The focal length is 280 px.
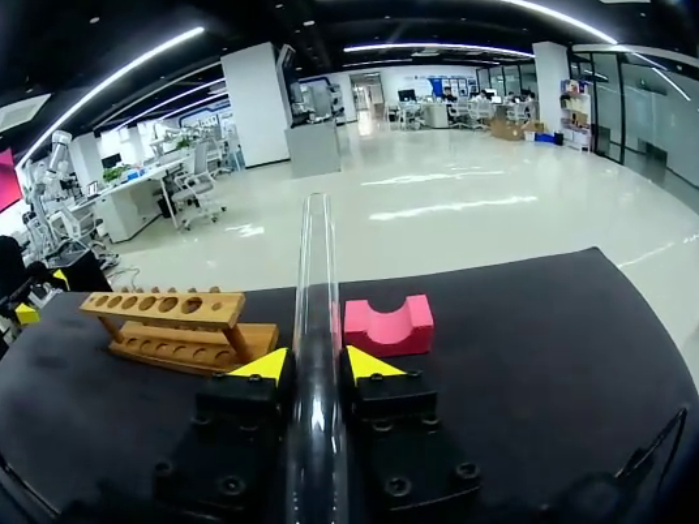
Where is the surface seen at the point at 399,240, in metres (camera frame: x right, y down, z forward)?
(0.376, -0.159, 2.039)

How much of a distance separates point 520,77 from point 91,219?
28.214 feet

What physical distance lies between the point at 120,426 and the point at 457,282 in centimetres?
42.1

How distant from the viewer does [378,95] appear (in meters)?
5.41

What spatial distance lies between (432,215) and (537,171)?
7.598 feet

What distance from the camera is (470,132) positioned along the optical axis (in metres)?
5.26

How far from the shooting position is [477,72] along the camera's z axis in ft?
16.57

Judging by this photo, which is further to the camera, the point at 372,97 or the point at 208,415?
the point at 372,97

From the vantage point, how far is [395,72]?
514.3cm

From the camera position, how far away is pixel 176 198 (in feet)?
8.56

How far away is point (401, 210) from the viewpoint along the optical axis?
8.093 feet

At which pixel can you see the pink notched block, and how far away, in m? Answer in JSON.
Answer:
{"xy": [387, 325], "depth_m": 0.249}

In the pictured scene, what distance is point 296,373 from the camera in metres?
0.10

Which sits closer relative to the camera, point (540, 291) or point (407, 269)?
point (540, 291)

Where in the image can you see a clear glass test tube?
[313,338]

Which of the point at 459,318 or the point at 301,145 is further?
the point at 301,145

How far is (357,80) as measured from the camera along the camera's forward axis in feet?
17.02

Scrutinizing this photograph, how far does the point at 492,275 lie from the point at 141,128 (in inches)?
286.40

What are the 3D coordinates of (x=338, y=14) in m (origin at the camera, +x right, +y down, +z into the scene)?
(-0.060, -3.908, 3.053)
